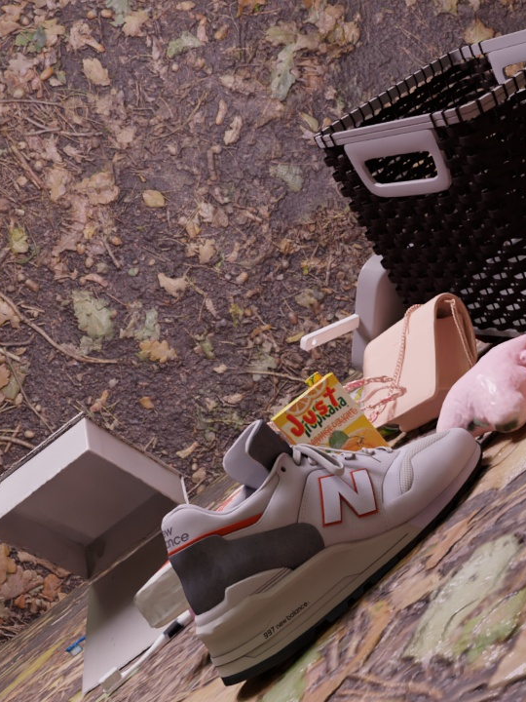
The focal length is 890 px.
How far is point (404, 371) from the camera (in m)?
0.858
